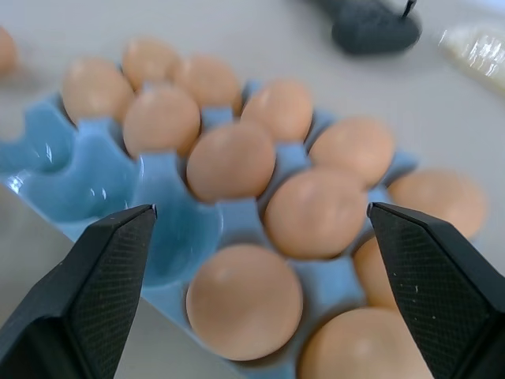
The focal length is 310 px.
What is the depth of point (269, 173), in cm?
15.6
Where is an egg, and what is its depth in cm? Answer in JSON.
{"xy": [245, 299], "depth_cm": 10.3}
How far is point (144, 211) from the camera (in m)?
0.094
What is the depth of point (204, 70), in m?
0.210
